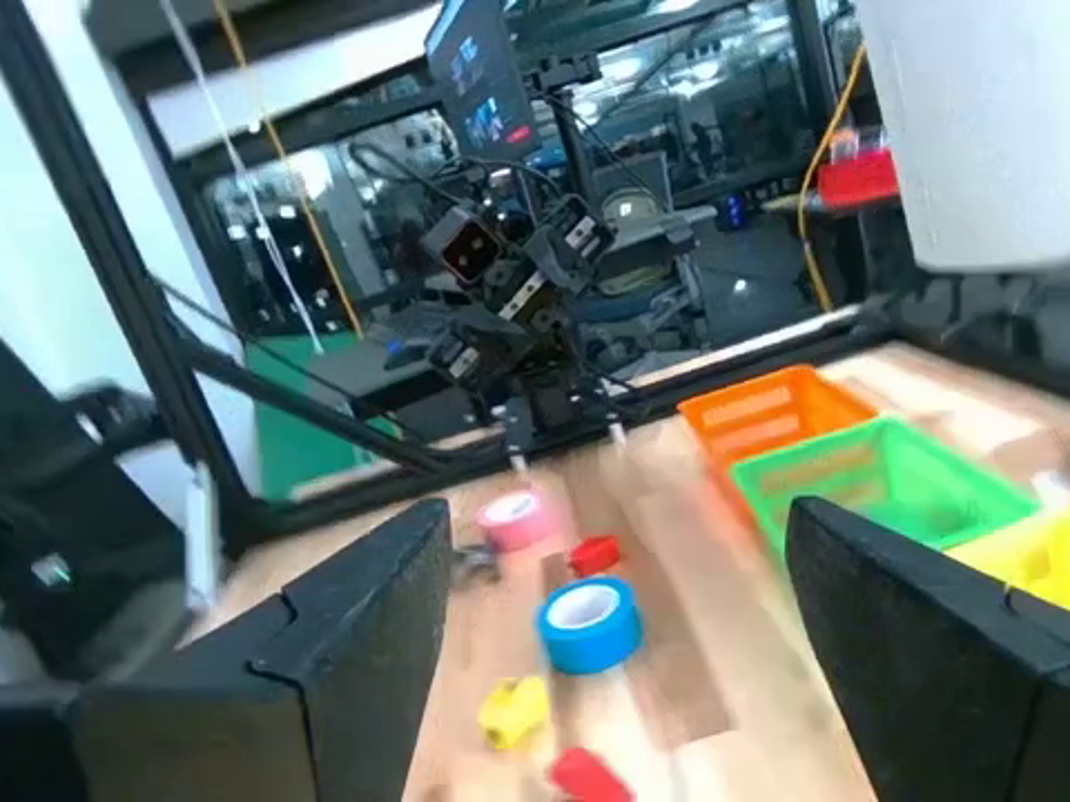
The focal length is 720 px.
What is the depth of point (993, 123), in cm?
28.7
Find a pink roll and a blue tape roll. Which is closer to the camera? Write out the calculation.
Pink roll: at (516, 520), depth: about 58.2 cm
Blue tape roll: at (589, 627), depth: about 40.7 cm
Comparison: 40.7 < 58.2
Closer: blue tape roll
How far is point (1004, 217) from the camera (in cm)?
29.8
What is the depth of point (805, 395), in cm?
60.6
